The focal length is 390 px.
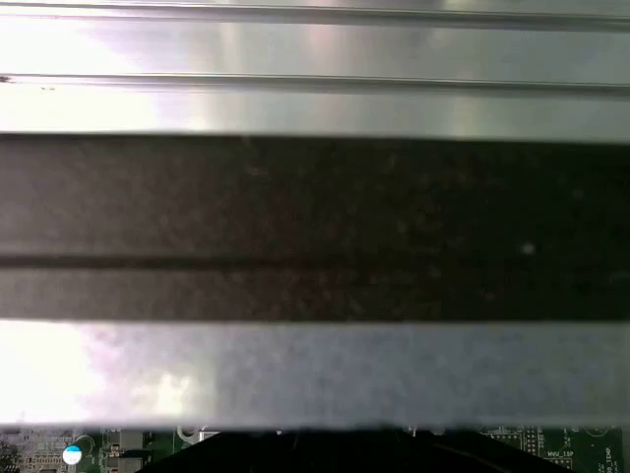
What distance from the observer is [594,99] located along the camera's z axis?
208 millimetres

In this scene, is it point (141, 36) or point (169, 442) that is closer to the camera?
point (169, 442)

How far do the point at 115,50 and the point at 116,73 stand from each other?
0.01 meters

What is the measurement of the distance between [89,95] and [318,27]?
128 mm

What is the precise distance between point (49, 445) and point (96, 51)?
19.3cm

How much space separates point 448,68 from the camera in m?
0.21

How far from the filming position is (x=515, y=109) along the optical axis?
0.21 meters

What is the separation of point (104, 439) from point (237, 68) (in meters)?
0.19

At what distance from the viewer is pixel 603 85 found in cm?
20.6

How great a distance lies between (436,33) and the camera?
21.0cm

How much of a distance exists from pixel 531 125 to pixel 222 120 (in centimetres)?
16.5

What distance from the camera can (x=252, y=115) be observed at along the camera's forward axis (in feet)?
0.68

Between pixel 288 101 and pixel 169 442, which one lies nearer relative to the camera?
pixel 169 442

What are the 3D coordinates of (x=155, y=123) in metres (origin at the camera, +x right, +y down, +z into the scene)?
(-0.085, -0.062, 0.206)

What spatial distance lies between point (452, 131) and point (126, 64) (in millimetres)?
178

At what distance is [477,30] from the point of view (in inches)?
8.29

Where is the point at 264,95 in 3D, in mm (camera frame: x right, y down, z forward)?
(-27, -78, 207)

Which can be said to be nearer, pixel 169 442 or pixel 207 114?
pixel 169 442

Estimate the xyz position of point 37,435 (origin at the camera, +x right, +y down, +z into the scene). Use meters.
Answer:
(-0.118, 0.082, 0.164)

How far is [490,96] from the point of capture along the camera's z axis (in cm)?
20.9

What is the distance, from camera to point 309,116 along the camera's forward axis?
0.680ft
